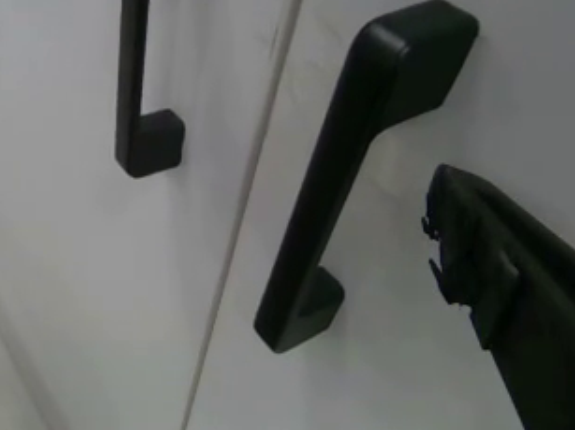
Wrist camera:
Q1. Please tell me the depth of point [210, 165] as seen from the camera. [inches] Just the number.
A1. 7.4

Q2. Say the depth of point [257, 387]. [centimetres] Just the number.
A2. 22.1

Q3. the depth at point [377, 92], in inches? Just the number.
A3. 4.0

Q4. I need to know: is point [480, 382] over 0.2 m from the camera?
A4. nope

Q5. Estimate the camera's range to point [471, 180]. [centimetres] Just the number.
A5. 12.1

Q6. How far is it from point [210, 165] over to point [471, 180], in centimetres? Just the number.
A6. 8.9

